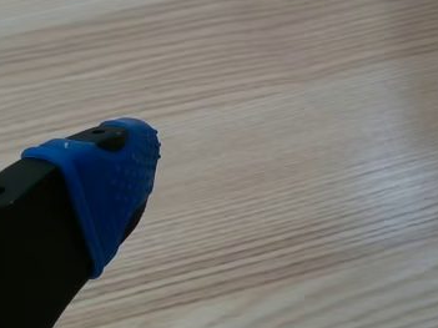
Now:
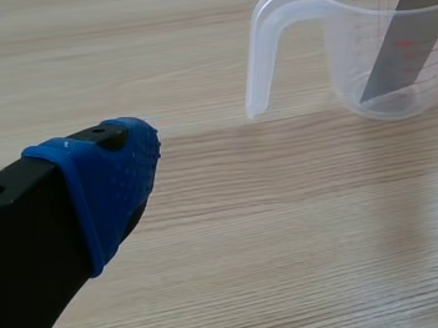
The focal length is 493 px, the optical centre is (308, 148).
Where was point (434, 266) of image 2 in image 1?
out of view
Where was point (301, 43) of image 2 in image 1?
out of view
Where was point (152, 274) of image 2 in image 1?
hidden
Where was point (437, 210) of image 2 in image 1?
out of view
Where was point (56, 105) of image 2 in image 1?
out of view
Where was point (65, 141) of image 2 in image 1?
on the gripper
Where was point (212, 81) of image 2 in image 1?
out of view
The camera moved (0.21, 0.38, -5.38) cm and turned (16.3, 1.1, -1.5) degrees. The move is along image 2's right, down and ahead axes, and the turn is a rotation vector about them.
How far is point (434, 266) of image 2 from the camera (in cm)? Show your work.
In image 1: out of view, so can't triangulate
Depth by eye ≈ 24.2 cm
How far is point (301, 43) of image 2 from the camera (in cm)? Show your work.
In image 1: out of view, so can't triangulate
Depth by eye ≈ 41.9 cm
